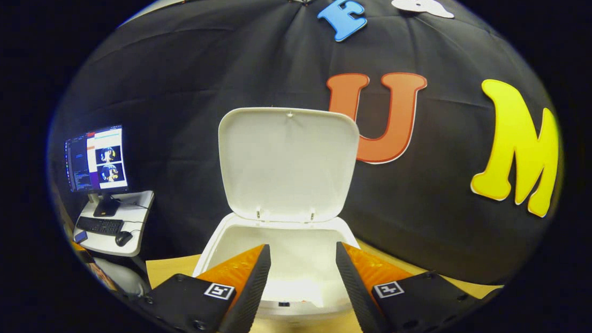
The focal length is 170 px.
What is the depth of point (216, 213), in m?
0.883
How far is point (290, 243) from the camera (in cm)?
28.2
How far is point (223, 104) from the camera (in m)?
0.617
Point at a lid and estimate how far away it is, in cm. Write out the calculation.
Location: (287, 146)
Edges: (220, 161), (354, 168)
Size in the image = √((354 − 220)² + (168 − 161)²) = 134 px
Real size ≈ 19.0 cm
Depth = focal length × real size ÷ size in the image = 170 × 19.0 ÷ 134 = 24.1 cm
